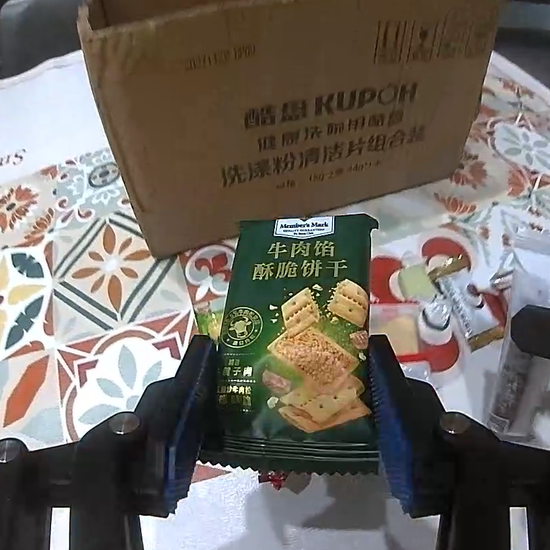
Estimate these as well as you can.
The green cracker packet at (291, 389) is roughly 4 centimeters across.
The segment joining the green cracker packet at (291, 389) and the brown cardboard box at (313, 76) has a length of 15 centimeters.
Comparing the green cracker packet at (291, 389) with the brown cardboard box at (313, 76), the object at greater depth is the brown cardboard box.
